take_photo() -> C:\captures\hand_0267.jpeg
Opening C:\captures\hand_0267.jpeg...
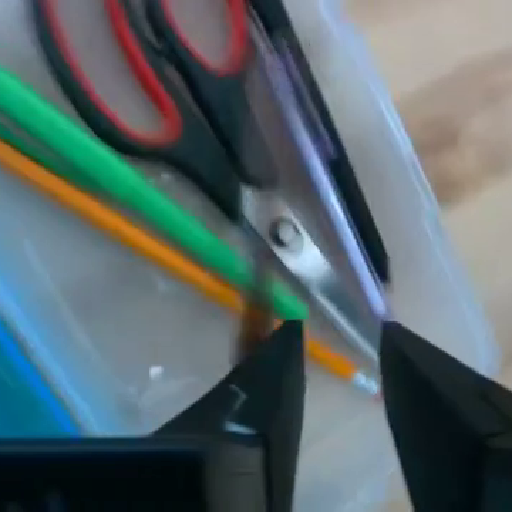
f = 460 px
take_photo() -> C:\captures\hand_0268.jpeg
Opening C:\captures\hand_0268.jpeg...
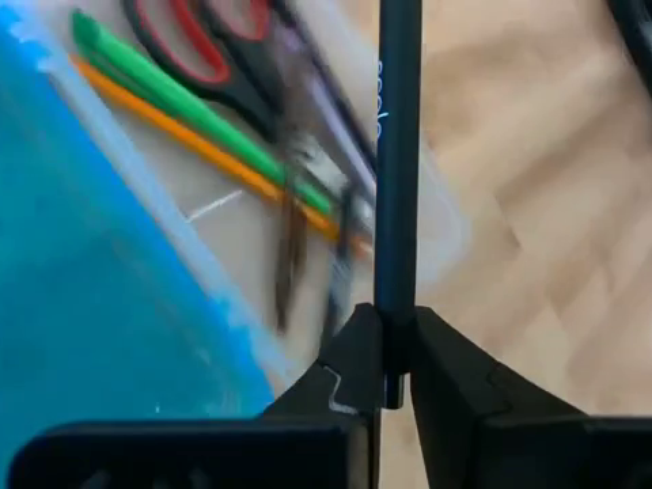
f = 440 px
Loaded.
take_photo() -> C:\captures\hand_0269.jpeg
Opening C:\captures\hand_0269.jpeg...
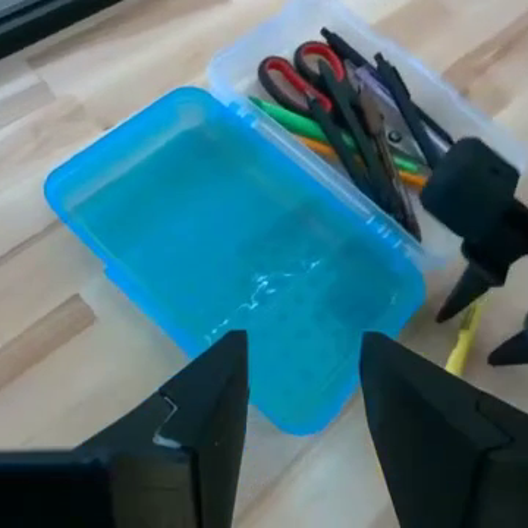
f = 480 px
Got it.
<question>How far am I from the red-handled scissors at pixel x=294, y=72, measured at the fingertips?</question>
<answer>33.6 centimeters</answer>
